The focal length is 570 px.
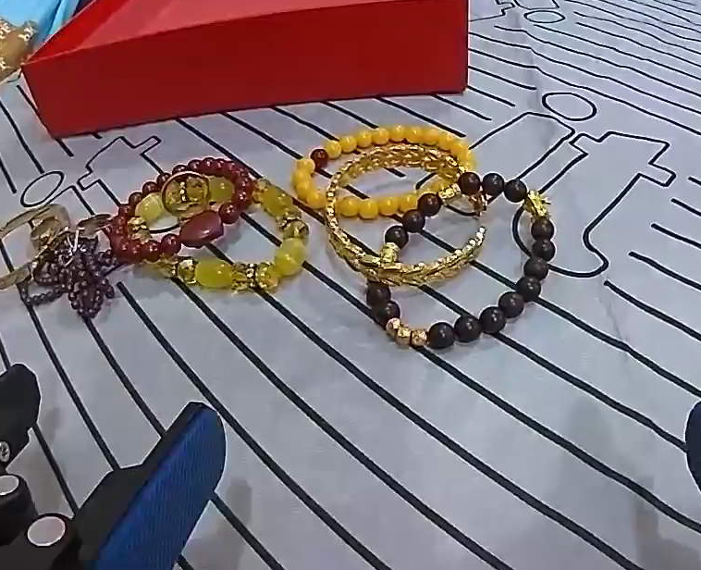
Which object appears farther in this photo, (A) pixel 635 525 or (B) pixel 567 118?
(B) pixel 567 118

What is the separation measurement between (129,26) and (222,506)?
363 mm

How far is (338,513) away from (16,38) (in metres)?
0.507

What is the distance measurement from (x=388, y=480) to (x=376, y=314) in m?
0.055

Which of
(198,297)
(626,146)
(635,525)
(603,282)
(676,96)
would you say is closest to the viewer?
(635,525)

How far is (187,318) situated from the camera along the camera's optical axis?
0.192 metres

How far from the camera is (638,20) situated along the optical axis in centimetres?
31.4

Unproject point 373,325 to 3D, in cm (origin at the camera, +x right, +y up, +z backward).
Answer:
(0.7, -1.2, -17.9)

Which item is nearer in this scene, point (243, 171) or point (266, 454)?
point (266, 454)

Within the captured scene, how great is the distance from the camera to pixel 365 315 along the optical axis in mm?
182

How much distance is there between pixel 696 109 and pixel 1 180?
0.373 m

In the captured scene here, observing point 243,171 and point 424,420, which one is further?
point 243,171

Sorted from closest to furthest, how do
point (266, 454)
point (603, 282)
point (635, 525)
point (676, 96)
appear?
point (635, 525), point (266, 454), point (603, 282), point (676, 96)

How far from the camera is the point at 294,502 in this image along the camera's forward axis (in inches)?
5.61

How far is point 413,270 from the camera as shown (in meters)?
0.182

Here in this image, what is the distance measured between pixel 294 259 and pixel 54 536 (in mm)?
134

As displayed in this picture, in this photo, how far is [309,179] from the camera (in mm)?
224

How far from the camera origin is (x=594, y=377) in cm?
15.2

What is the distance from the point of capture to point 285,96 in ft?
0.892

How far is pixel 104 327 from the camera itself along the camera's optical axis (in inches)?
7.68

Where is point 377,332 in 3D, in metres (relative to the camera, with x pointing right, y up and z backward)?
(0.008, -0.015, -0.177)

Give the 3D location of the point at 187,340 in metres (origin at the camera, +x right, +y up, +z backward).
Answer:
(-0.055, -0.019, -0.185)

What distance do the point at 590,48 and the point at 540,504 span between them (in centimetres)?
26.3
